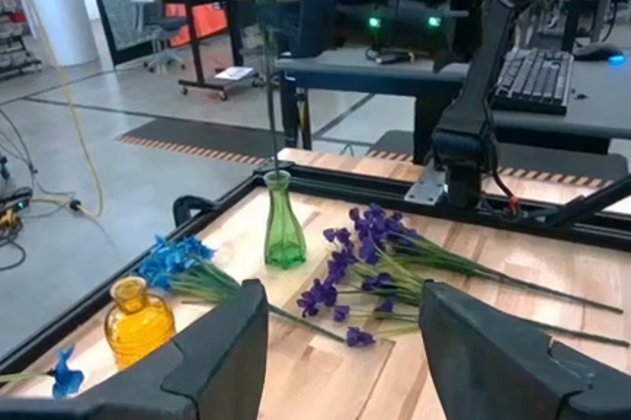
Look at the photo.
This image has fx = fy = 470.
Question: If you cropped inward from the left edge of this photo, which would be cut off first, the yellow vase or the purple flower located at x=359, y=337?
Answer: the yellow vase

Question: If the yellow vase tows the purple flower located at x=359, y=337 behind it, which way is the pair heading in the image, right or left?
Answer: left

